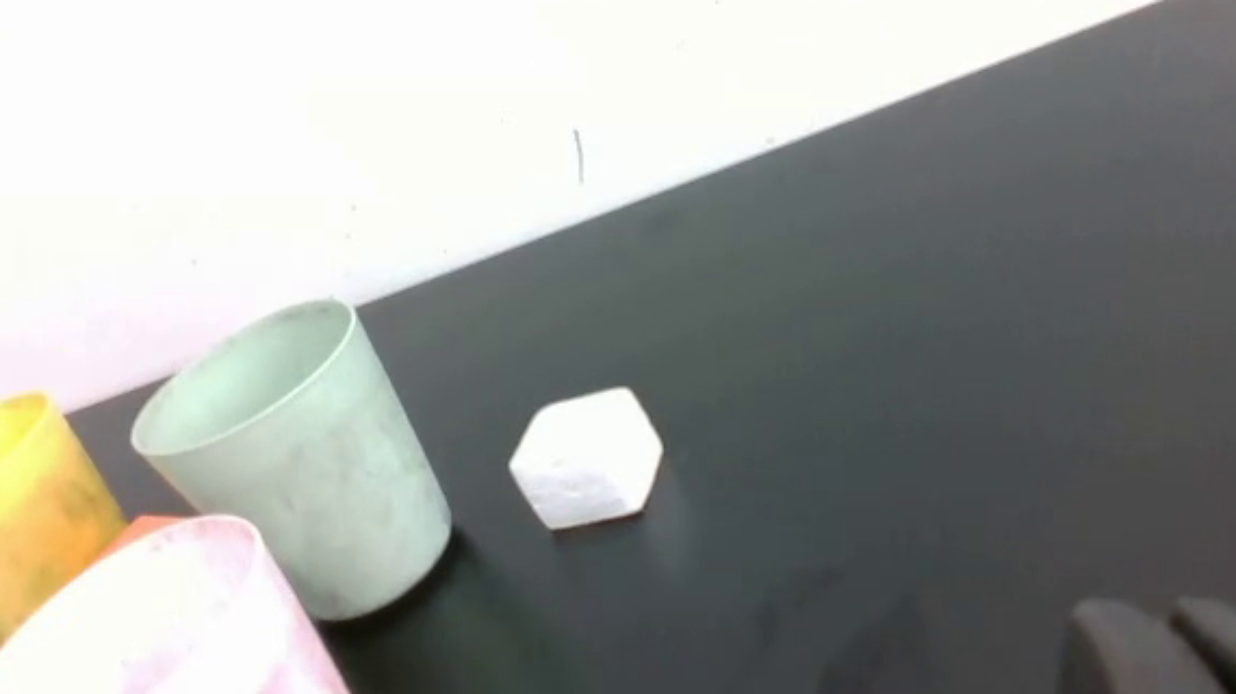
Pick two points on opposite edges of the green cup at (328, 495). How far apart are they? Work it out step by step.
Physical size ≈ 10.8 cm
Edges: (220, 346), (401, 595)
Size in pixels = √((401 − 220)² + (595 − 346)²) = 308 px
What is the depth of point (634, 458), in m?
0.395
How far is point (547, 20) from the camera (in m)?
0.590
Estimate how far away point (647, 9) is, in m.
0.580
